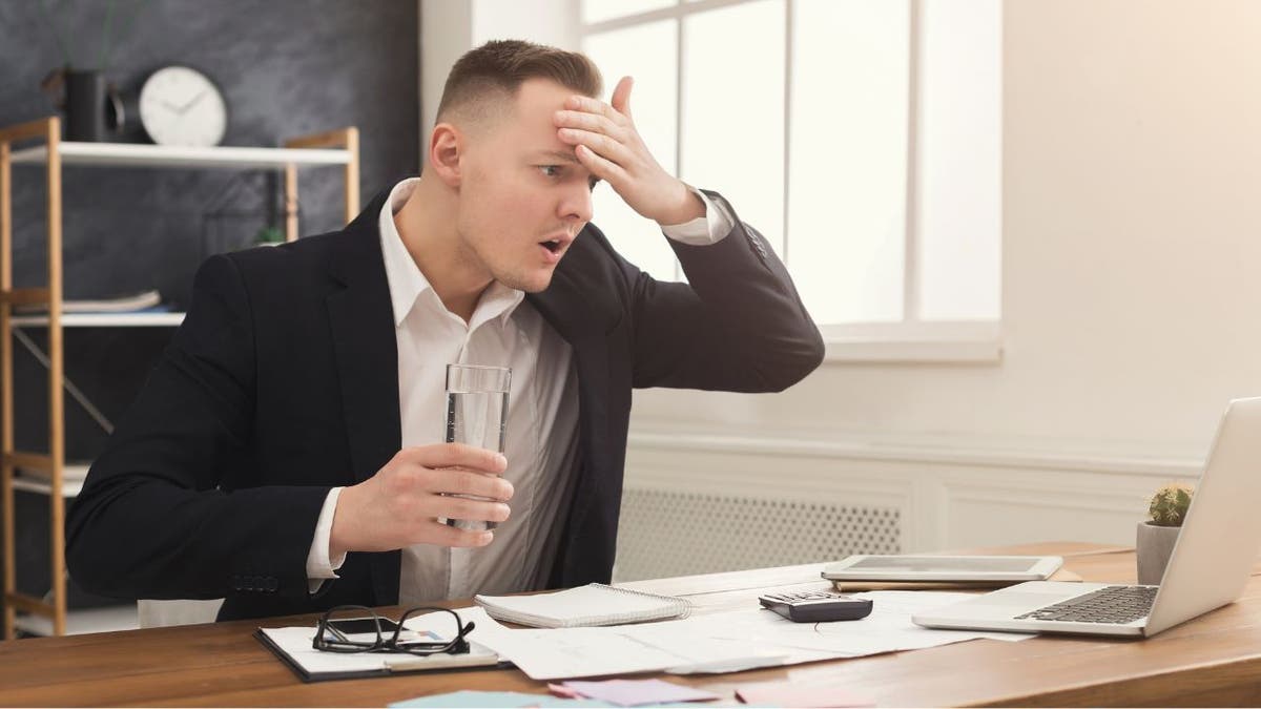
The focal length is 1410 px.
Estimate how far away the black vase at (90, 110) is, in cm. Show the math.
Edges: (93, 70), (93, 142)
Physical size ≈ 20.5 cm
Apparent size = 142 − 70 = 72 px
Depth = focal length × physical size / apparent size = 1410 × 20.5 / 72 = 401.5 cm
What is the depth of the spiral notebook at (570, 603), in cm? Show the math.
Edges: (483, 609), (689, 602)
Physical size ≈ 22.6 cm
Apparent size = √((689 − 483)² + (609 − 602)²) = 206 px
Depth = focal length × physical size / apparent size = 1410 × 22.6 / 206 = 154.7 cm
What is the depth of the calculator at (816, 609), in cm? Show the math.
Edges: (760, 606), (873, 606)
Physical size ≈ 12.4 cm
Apparent size = 873 − 760 = 113 px
Depth = focal length × physical size / apparent size = 1410 × 12.4 / 113 = 154.7 cm
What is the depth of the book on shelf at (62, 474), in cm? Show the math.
Edges: (16, 473), (89, 469)
Physical size ≈ 20.4 cm
Apparent size = √((89 − 16)² + (473 − 469)²) = 73 px
Depth = focal length × physical size / apparent size = 1410 × 20.4 / 73 = 394.0 cm
